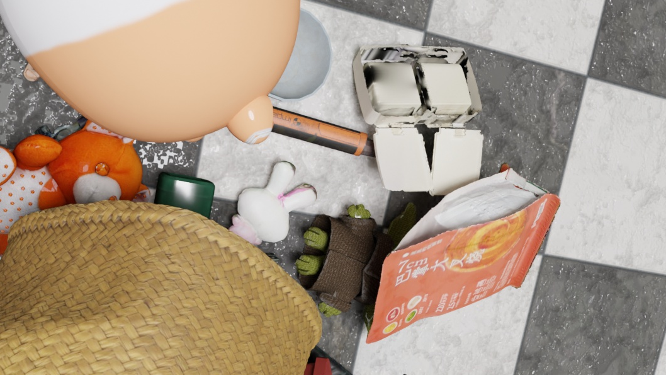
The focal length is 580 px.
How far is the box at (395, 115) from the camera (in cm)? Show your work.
Opposite edges: (417, 46), (417, 191)
Real span ≈ 17.2 cm
Apparent span = 191 − 46 = 145 px
Distance = focal length × real span / apparent span = 580 × 17.2 / 145 = 68.8 cm
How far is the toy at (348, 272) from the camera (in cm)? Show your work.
Opposite edges: (413, 203), (324, 315)
Real span ≈ 17.3 cm
Apparent span = √((413 − 324)² + (315 − 203)²) = 143 px
Distance = focal length × real span / apparent span = 580 × 17.3 / 143 = 70.2 cm
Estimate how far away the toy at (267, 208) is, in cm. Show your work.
Opposite edges: (294, 166), (237, 235)
Real span ≈ 10.6 cm
Apparent span = √((294 − 237)² + (235 − 166)²) = 89 px
Distance = focal length × real span / apparent span = 580 × 10.6 / 89 = 69.1 cm
